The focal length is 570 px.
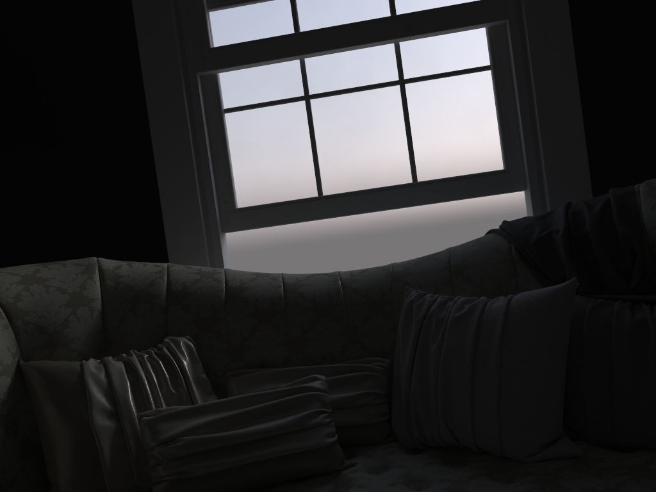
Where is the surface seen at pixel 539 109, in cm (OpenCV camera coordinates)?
(88, -61, 236)

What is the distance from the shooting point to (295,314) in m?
1.96

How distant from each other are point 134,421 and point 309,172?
4.54ft

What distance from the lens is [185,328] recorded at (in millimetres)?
1945

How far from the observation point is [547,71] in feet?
7.72

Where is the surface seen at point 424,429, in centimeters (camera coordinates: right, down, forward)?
(27, 48, 158)

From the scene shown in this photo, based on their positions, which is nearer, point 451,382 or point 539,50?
point 451,382

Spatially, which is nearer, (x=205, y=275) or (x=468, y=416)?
(x=468, y=416)

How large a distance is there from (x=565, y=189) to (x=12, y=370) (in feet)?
6.98

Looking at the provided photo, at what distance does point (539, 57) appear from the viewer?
2.36 meters

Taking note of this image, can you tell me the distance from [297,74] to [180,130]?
580 mm

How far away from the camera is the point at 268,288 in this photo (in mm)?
2027

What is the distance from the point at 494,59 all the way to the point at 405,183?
653 millimetres

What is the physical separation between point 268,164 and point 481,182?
3.13ft

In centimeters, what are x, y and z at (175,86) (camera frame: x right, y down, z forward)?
(-67, -76, 251)

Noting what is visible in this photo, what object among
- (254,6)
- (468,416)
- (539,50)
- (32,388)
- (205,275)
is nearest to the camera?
(468,416)

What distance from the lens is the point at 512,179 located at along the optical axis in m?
2.46

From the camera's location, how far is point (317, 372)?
1807 millimetres

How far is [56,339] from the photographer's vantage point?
178cm

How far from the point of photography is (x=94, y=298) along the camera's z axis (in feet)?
6.23

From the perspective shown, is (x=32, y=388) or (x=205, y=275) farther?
(x=205, y=275)

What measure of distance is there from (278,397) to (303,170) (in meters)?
1.26

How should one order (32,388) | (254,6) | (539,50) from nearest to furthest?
(32,388)
(539,50)
(254,6)
